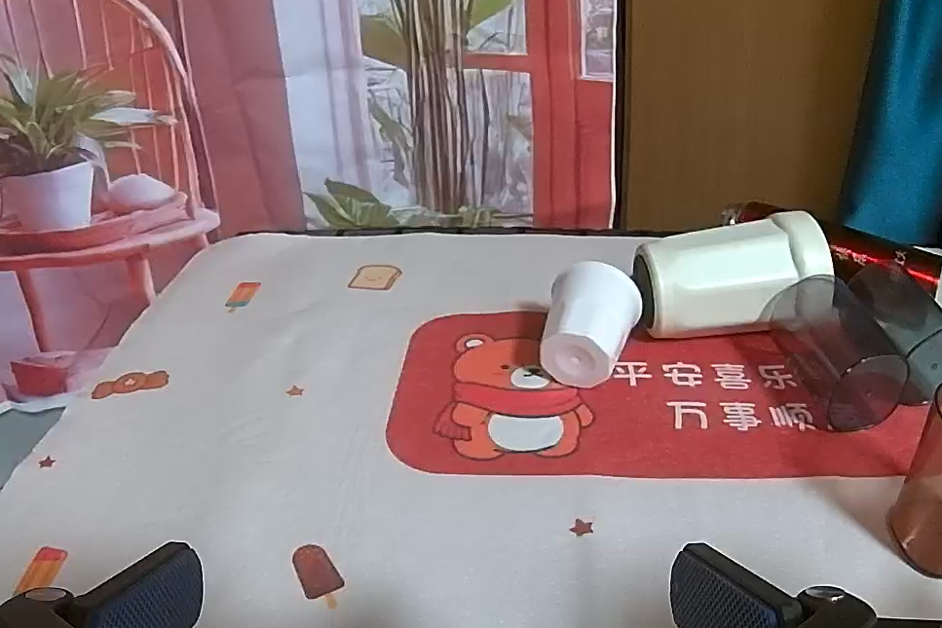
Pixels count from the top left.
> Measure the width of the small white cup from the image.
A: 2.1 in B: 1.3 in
A
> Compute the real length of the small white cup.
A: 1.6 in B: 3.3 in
B
